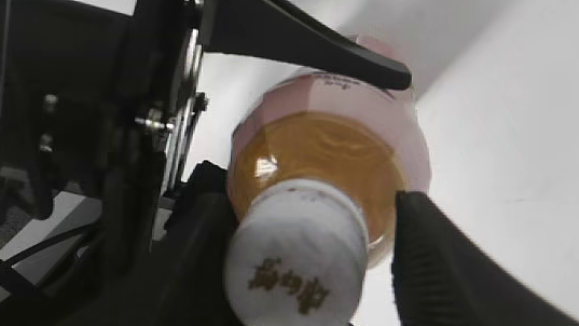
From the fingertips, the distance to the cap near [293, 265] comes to 2.6cm.
